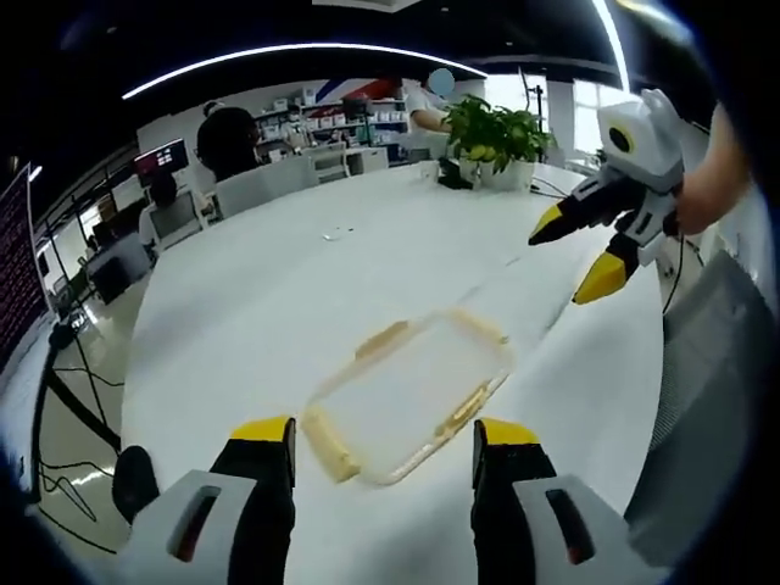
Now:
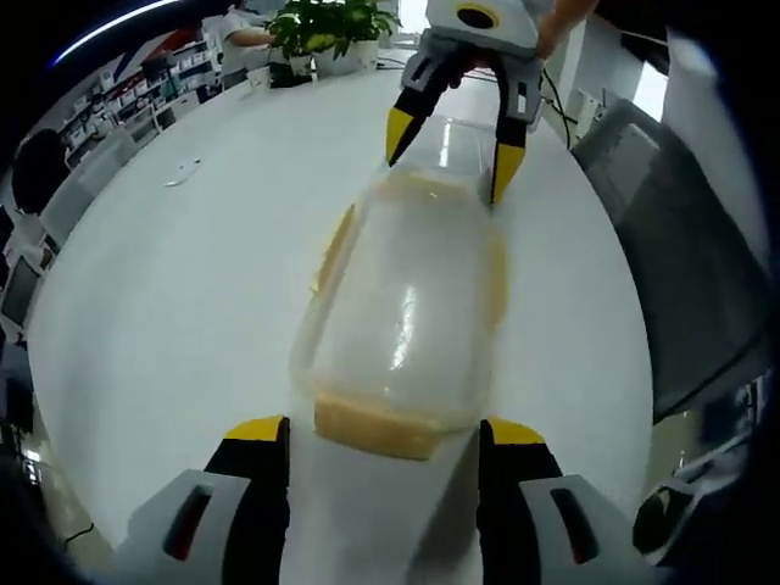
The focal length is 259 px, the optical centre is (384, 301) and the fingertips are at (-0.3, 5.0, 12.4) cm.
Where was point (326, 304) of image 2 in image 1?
[353, 372]
